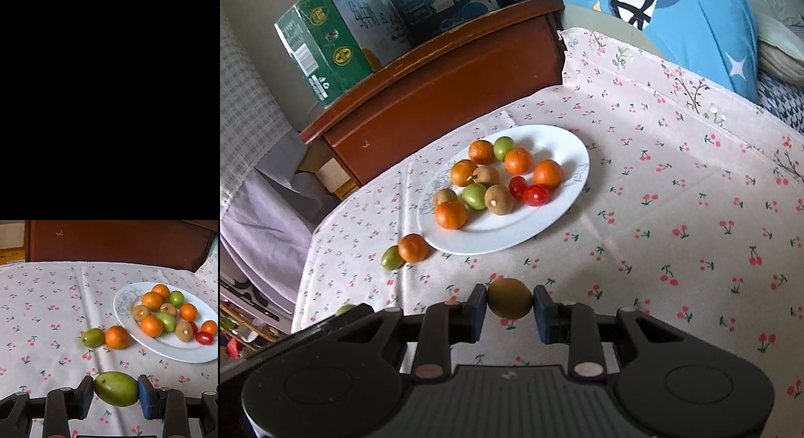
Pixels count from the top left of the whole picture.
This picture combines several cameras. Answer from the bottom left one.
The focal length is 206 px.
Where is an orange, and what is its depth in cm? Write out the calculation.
Pixel: (116, 337)
Opposite edges: (105, 337), (129, 337)
Size in the image = 129 - 105 = 24 px
Physical size ~ 3.2 cm
Depth = focal length * physical size / size in the image = 206 * 3.2 / 24 = 27.5 cm
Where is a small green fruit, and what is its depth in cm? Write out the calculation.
Pixel: (93, 337)
Opposite edges: (82, 343), (104, 332)
Size in the image = sqrt((104 - 82)**2 + (343 - 332)**2) = 25 px
Physical size ~ 3.1 cm
Depth = focal length * physical size / size in the image = 206 * 3.1 / 25 = 25.5 cm
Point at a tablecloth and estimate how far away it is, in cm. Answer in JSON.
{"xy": [12, 333], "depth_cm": 25.8}
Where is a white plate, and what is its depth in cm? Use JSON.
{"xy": [175, 353], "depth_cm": 27.2}
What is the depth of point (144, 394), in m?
0.117
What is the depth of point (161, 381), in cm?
24.9
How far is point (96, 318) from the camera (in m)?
0.314
